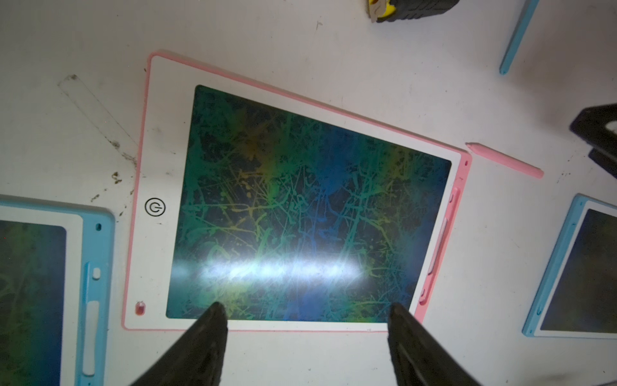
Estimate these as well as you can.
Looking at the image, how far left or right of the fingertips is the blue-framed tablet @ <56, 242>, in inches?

6.6 in to the left

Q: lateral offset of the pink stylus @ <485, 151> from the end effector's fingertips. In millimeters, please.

188 mm to the right

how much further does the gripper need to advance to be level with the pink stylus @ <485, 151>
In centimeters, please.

roughly 15.8 cm

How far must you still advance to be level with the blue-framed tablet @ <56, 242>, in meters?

roughly 0.052 m

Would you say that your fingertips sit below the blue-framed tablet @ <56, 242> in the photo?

yes

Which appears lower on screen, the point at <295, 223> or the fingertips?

the fingertips

